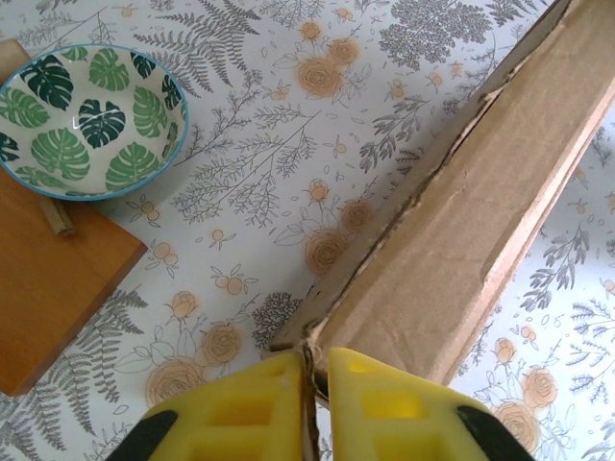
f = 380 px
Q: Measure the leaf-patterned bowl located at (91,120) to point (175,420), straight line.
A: 300 mm
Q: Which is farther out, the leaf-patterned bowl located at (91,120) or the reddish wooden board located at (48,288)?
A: the leaf-patterned bowl
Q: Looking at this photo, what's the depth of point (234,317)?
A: 276 mm
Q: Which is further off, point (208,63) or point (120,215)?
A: point (208,63)
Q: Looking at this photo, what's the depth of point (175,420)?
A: 62 mm
